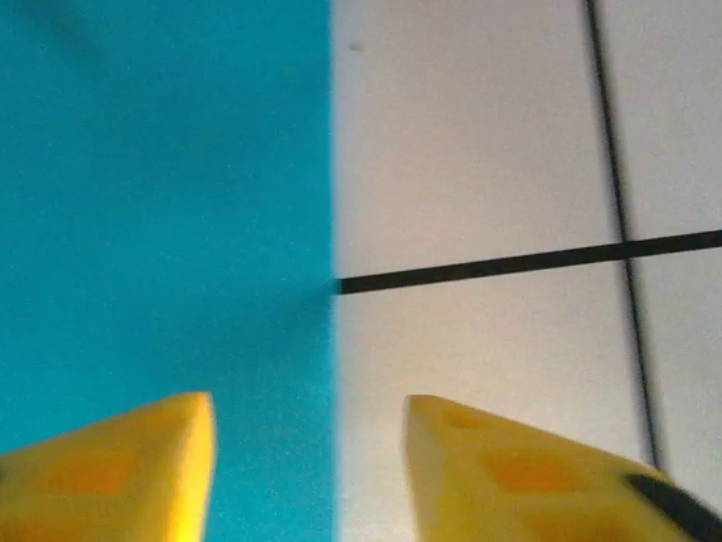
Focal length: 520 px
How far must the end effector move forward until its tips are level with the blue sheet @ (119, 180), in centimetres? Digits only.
5.2
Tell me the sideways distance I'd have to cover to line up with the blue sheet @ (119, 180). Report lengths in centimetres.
4.6 left
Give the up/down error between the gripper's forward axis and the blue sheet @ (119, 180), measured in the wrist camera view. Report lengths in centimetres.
2.6 up
